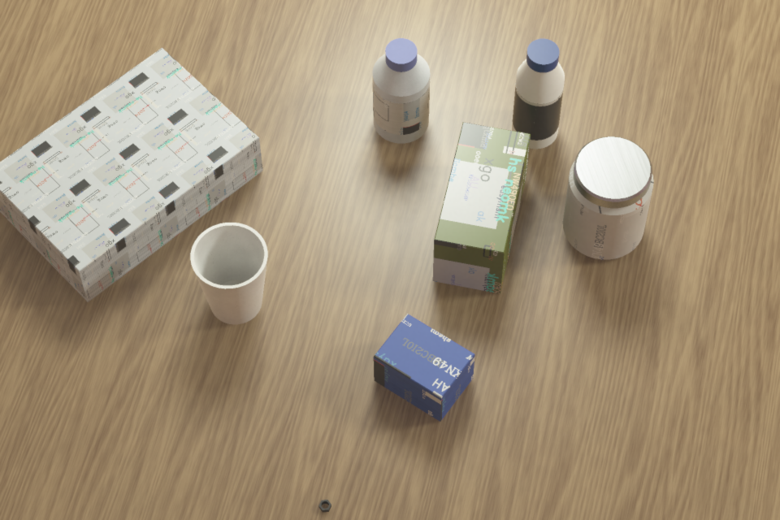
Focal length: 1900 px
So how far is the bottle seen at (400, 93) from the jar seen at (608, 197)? 0.8 ft
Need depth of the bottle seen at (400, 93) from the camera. 5.9 ft
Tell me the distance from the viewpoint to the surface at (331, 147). 6.1 ft
